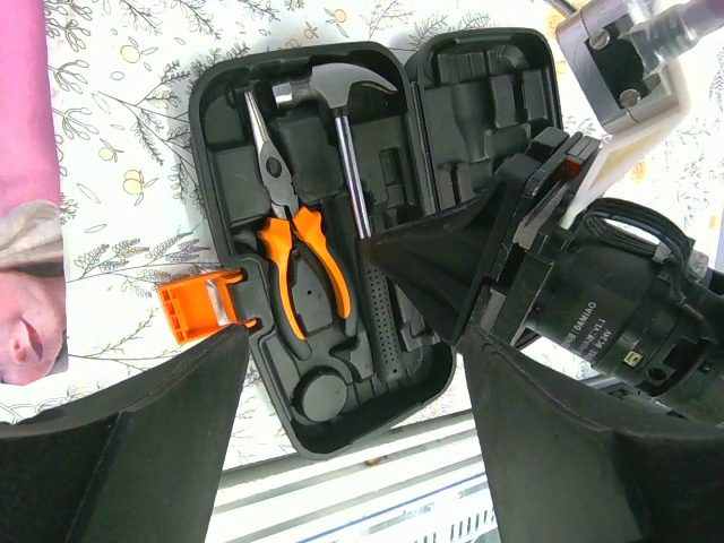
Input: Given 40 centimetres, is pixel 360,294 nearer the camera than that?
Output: yes
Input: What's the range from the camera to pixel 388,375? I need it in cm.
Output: 32.9 centimetres
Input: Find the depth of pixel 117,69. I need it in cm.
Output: 22.9 centimetres
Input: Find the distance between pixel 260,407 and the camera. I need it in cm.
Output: 29.8 centimetres
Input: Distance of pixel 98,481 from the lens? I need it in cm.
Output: 6.5 centimetres
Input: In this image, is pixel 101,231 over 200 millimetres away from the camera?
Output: yes
